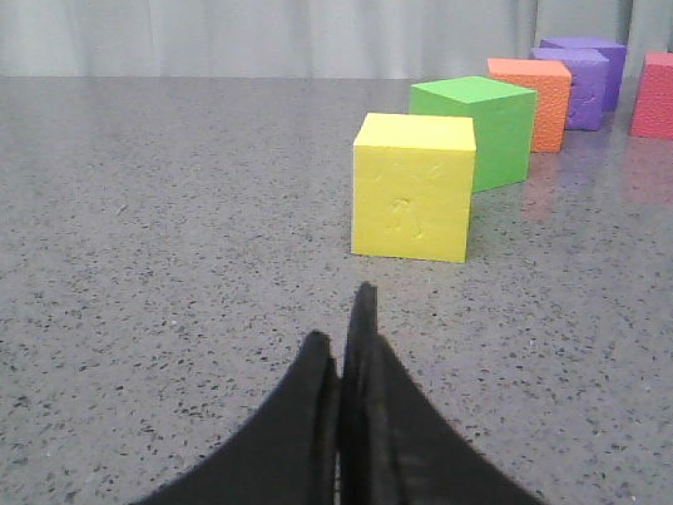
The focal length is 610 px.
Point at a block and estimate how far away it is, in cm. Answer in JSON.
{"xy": [414, 159], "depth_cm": 30.1}
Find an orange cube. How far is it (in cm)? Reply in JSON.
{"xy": [547, 77], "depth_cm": 46.0}
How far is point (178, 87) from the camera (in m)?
0.689
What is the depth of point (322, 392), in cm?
9.9
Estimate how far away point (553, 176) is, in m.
0.439
